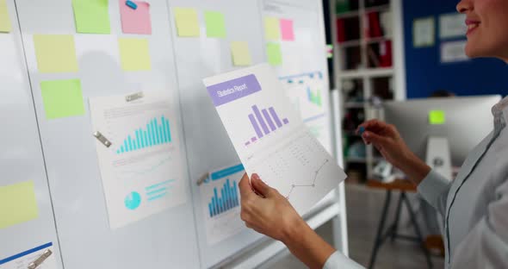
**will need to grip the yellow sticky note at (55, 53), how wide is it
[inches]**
around 3.1 in

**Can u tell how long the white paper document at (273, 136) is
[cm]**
around 31.5 cm

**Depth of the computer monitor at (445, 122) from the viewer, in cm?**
around 177.6 cm

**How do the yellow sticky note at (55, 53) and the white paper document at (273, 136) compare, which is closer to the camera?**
the yellow sticky note

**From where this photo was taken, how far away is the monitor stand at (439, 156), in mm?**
around 1782 mm

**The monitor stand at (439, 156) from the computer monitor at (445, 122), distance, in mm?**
around 128 mm

